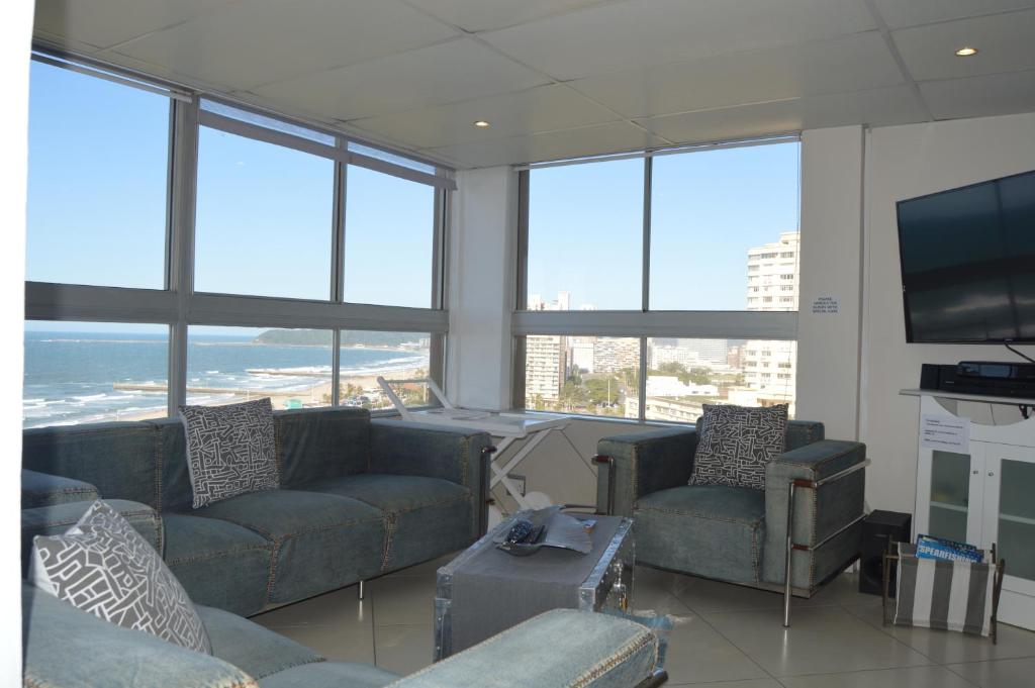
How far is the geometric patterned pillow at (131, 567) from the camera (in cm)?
148.2
